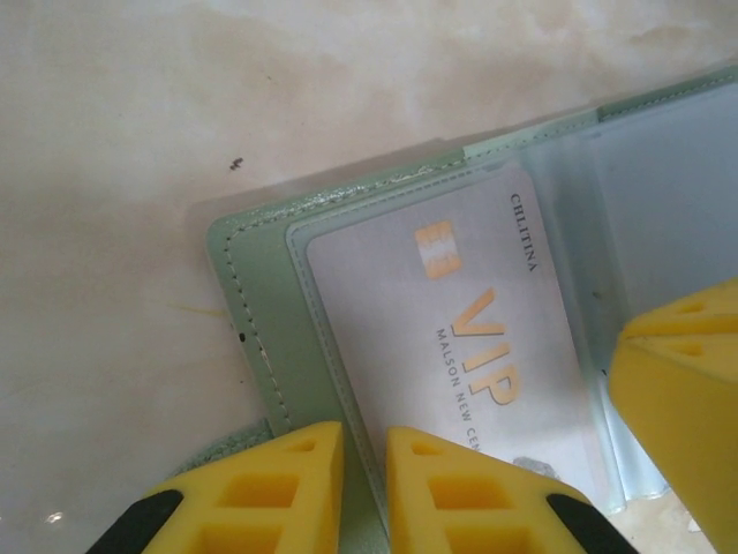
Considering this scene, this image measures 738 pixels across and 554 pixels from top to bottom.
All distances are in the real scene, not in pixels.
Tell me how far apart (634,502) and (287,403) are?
0.346 ft

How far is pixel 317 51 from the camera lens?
9.3 centimetres

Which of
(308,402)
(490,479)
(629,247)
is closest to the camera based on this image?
(490,479)

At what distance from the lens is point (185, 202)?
3.41 inches

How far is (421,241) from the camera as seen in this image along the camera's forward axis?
96 millimetres

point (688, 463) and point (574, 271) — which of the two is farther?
point (574, 271)

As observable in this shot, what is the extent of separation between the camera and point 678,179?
118 millimetres

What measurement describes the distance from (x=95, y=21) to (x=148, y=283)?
0.048 m

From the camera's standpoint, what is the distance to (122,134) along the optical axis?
0.083 meters

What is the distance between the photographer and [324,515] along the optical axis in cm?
6.5

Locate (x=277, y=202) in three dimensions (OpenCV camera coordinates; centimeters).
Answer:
(-1.7, -1.6, 9.1)

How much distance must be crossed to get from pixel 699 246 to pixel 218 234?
4.84 inches

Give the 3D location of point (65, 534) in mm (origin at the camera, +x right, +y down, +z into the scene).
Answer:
(-54, 47, 82)

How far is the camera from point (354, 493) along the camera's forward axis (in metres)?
0.096

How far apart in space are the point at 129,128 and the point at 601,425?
0.125m

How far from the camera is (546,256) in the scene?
0.349ft

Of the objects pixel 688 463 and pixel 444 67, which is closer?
pixel 688 463
